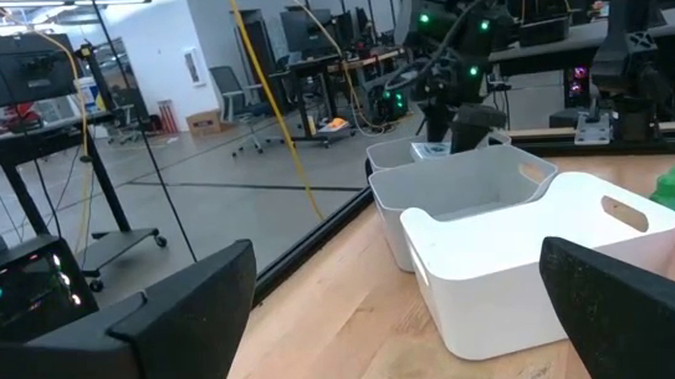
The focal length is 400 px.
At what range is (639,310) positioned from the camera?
0.233 ft

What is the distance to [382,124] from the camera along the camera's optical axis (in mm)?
4822

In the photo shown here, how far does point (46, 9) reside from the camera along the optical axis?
15.288ft

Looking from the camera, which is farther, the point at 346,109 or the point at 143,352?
the point at 346,109

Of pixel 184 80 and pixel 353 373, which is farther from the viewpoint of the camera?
pixel 184 80

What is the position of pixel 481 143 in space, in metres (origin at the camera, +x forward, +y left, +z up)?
(0.562, -0.206, 0.066)

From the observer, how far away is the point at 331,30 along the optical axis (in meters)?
4.322

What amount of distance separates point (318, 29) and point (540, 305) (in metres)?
4.347

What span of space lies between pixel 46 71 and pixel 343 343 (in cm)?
260.4

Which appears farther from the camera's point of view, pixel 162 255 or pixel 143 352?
pixel 162 255

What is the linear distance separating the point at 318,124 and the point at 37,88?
3055mm

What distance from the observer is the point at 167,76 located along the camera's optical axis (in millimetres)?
5613

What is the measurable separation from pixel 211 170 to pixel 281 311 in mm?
4280

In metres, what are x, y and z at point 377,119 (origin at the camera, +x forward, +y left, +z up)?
(4.873, -0.488, 0.848)

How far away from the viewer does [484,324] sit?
289 mm

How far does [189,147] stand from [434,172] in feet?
17.266

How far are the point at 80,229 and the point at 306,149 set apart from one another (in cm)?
223.0

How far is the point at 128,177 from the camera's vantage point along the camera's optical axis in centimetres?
458.4

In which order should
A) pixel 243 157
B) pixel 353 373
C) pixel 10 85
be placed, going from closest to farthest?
pixel 353 373 → pixel 10 85 → pixel 243 157

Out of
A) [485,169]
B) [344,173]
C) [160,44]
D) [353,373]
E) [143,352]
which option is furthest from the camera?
[160,44]

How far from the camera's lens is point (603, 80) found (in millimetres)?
593

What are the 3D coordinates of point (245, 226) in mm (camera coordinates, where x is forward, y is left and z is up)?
(2813, 628, -255)

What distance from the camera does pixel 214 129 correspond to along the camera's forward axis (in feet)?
19.007
